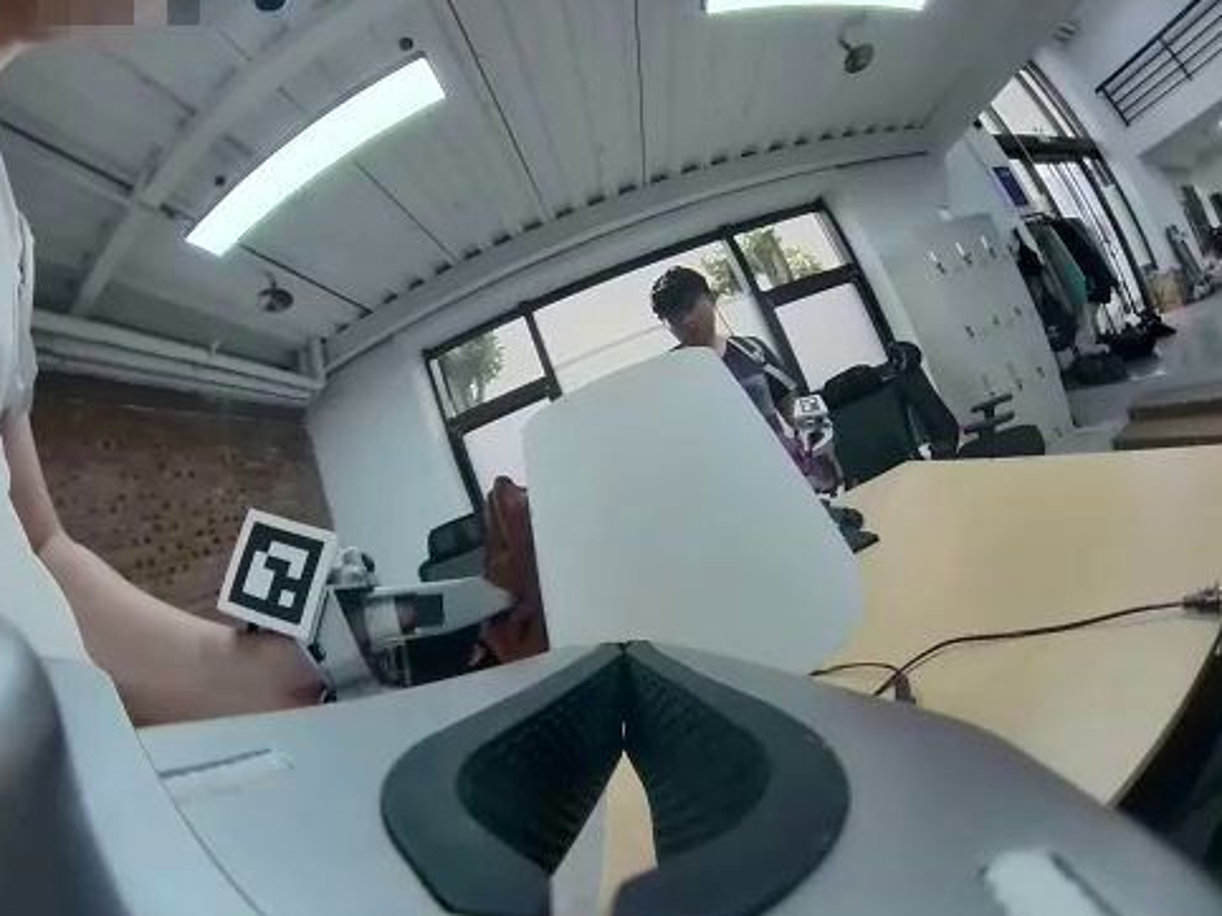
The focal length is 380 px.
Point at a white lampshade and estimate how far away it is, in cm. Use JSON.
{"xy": [679, 527], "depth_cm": 16.5}
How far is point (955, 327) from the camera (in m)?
1.884
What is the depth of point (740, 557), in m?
0.160
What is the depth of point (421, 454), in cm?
255.5
